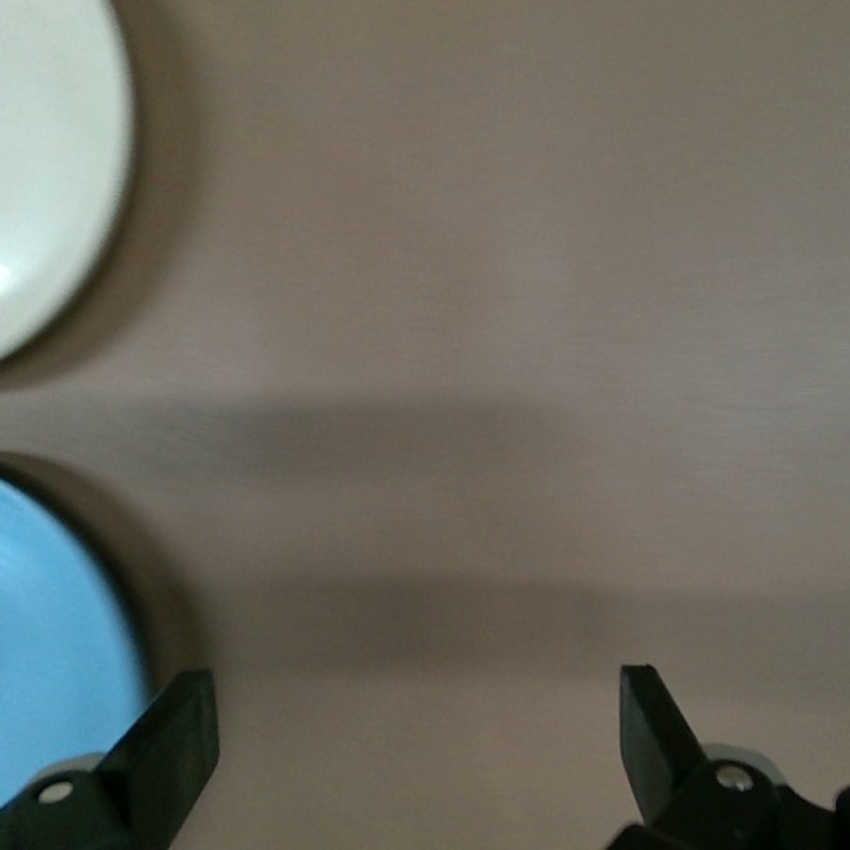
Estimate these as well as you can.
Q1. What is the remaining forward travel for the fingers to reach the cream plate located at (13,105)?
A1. 12.8 centimetres

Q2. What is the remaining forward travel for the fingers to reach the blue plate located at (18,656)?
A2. 10.0 centimetres

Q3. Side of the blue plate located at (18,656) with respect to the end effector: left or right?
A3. Left

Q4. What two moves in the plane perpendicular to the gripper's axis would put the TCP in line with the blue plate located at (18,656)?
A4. 16.4 centimetres left; 4.2 centimetres down

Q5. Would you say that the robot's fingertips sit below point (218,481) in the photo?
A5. Yes

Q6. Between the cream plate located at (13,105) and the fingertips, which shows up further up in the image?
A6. The cream plate located at (13,105)

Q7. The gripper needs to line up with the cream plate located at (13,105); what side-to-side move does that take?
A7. 16.7 centimetres left

